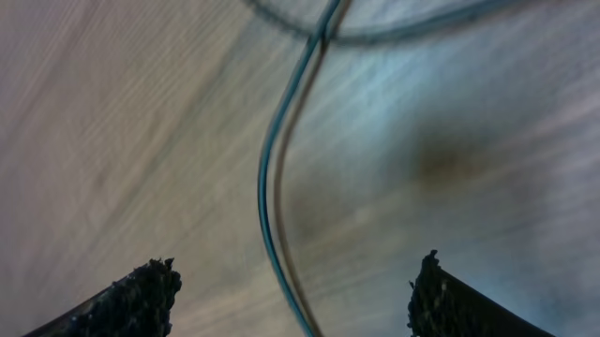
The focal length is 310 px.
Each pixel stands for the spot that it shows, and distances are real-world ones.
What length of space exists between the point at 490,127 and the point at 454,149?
17 mm

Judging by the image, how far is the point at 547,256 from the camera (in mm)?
127

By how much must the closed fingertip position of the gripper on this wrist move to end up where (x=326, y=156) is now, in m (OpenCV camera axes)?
(0.015, -0.040, 0.063)

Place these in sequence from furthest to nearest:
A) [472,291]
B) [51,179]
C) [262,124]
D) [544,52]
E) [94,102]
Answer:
[51,179]
[94,102]
[262,124]
[544,52]
[472,291]

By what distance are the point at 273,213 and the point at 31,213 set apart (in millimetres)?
239

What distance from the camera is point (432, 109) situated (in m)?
0.14

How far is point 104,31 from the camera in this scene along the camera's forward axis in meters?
0.21

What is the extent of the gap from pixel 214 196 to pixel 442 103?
0.14 metres

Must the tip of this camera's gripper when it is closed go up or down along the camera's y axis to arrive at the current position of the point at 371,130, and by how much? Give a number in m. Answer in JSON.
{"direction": "up", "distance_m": 0.053}

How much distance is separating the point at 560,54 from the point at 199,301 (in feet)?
0.76

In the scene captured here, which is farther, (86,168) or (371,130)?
(86,168)

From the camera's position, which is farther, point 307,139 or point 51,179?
point 51,179

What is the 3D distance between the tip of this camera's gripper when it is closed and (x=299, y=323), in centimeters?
9.8

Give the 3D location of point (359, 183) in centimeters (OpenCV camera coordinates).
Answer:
(3.1, 0.8, 15.3)

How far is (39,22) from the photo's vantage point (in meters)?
0.23

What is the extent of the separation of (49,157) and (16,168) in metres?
0.05

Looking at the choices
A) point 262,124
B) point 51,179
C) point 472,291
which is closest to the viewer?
point 472,291

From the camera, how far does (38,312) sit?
0.28m

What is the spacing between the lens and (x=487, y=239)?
0.14 metres

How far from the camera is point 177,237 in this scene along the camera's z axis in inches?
7.99

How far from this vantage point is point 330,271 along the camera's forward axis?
165 mm

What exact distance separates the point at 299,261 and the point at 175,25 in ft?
0.52

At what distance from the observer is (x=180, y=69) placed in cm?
18.6

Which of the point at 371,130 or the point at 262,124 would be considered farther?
the point at 262,124

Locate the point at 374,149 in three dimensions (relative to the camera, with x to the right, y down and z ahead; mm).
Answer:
(38, -9, 149)

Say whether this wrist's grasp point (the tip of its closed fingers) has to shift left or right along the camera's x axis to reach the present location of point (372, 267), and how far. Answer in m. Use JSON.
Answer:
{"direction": "right", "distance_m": 0.039}

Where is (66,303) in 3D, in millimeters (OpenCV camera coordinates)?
(-200, 118, 261)
